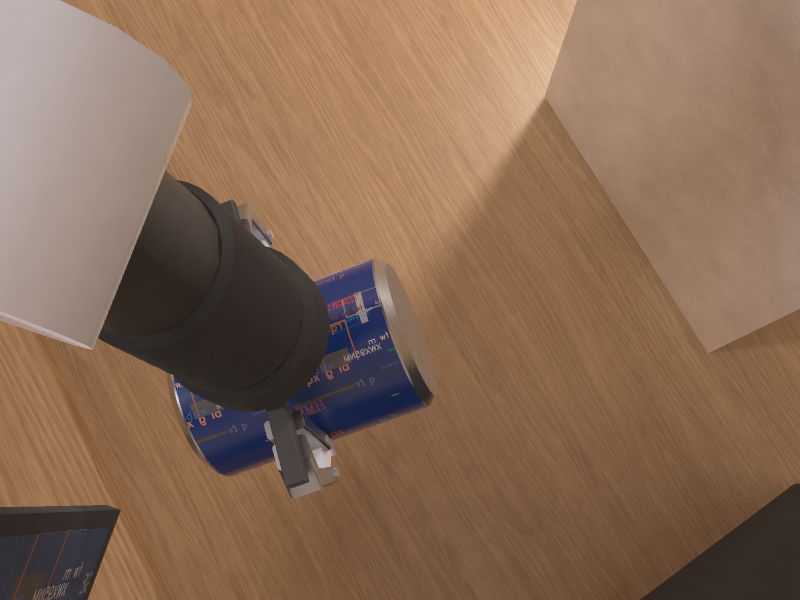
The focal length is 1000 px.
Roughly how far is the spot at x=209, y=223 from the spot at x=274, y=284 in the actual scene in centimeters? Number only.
4.7
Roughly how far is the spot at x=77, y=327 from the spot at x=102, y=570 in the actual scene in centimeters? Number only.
42.0
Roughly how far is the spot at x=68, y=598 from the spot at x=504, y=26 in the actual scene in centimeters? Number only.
127.1
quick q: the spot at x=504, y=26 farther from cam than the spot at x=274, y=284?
yep
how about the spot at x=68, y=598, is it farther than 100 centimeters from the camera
nope
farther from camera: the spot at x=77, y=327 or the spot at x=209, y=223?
spot at x=209, y=223
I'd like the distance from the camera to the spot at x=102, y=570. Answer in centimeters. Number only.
62.3
